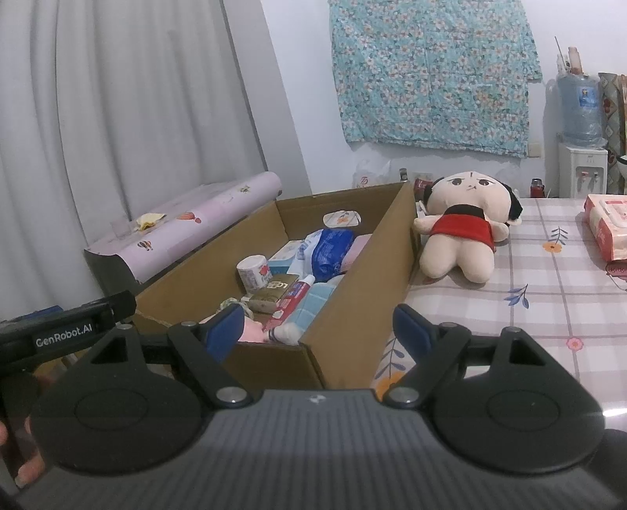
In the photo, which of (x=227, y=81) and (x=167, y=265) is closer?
(x=167, y=265)

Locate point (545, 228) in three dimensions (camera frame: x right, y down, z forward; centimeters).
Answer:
(37.7, -3.3, 37.6)

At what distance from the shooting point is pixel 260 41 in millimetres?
1328

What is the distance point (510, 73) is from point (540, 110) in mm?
287

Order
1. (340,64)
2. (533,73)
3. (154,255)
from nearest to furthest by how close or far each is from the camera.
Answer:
(154,255) < (533,73) < (340,64)

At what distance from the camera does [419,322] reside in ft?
0.335

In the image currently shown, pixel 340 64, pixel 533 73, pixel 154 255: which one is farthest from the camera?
pixel 340 64

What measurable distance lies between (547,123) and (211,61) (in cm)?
207.9

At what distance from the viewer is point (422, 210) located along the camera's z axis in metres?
0.472

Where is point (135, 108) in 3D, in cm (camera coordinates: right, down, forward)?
(-94.4, -71.3, 111.4)

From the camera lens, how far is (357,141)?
5.986 ft

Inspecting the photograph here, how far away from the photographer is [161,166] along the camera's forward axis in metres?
1.273

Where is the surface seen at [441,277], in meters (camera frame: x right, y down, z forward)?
(0.162, 0.039, 0.361)

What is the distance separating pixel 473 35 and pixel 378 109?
83.7 centimetres

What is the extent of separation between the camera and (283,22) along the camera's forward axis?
1343 millimetres

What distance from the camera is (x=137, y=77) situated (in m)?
1.088

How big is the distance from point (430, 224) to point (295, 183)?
4.186ft

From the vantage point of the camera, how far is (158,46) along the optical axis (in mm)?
1145

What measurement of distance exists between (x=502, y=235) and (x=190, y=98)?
1630 millimetres

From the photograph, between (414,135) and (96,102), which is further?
(414,135)

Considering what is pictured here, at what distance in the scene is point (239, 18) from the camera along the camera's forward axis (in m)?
1.330

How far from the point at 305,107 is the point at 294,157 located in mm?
316
